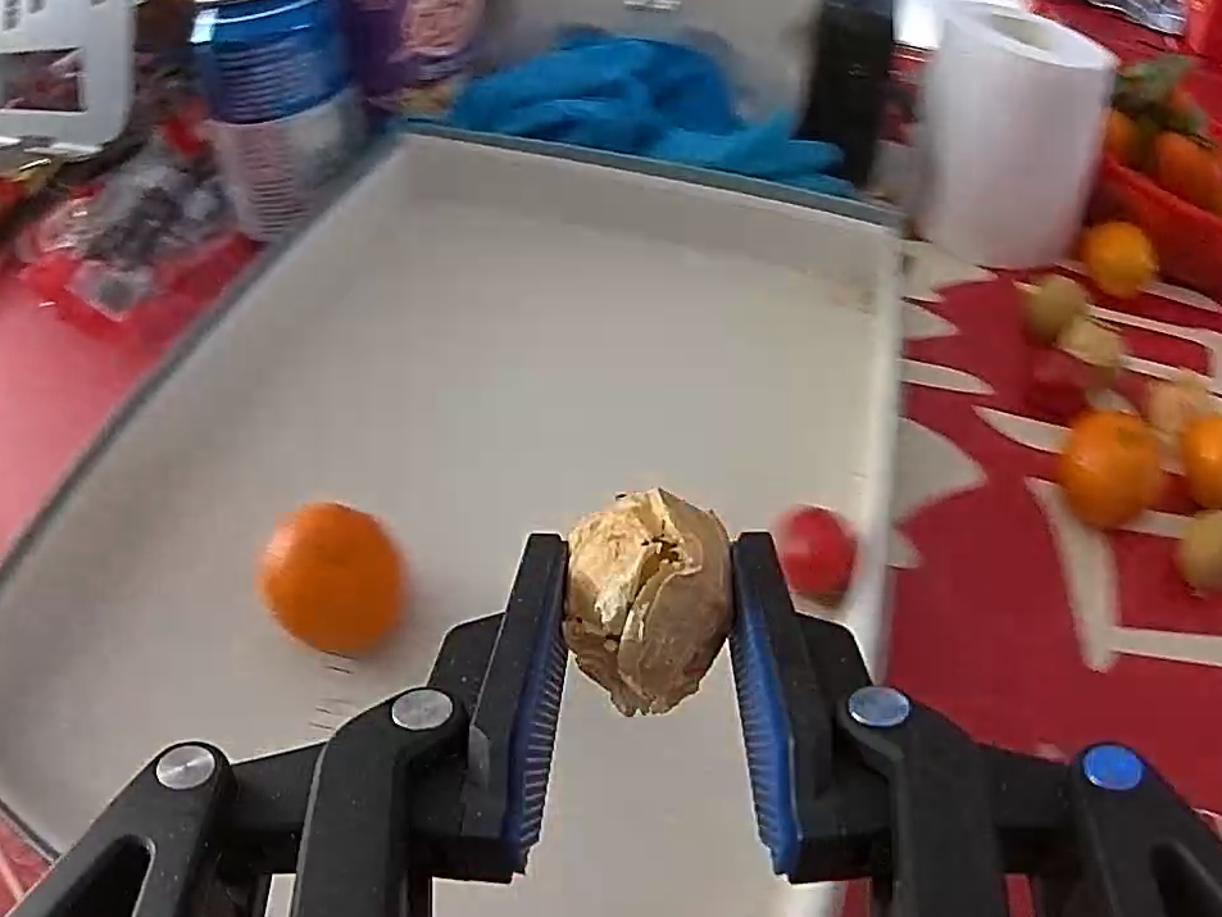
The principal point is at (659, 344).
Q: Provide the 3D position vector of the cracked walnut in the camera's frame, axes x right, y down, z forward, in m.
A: (0.001, 0.031, 0.099)
